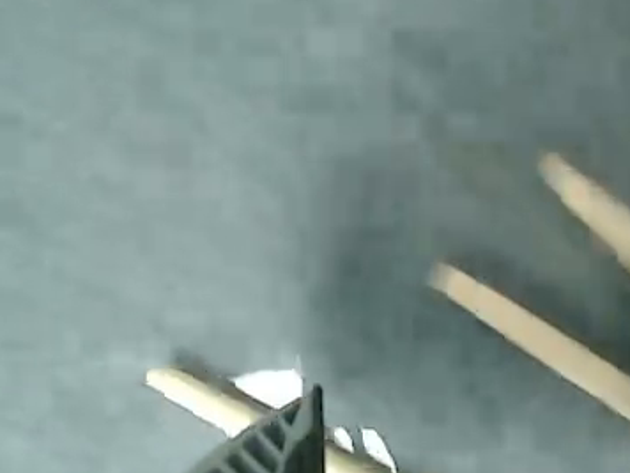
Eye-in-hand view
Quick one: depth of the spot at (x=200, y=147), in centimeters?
Looks like 13 cm.
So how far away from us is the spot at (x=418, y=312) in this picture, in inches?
I'd estimate 5 in.
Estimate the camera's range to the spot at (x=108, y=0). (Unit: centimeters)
Its depth is about 13 cm.
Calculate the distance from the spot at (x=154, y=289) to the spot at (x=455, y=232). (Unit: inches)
It comes to 2 in.
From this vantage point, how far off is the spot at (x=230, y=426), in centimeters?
Looks like 13 cm.
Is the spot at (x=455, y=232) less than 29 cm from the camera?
Yes.
